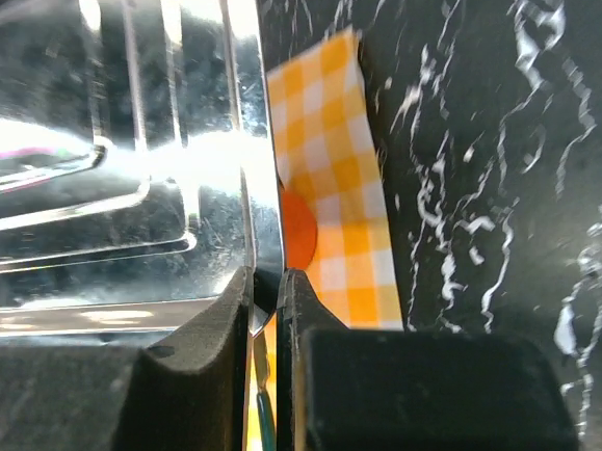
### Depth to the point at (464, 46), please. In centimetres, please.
Roughly 28.4 centimetres

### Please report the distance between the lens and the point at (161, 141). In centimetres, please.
Roughly 18.1 centimetres

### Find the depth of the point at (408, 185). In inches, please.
Roughly 11.9 inches

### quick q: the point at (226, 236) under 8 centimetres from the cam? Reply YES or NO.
NO

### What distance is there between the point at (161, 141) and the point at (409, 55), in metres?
Roughly 0.215 metres

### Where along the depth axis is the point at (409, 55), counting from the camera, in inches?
Roughly 12.3 inches

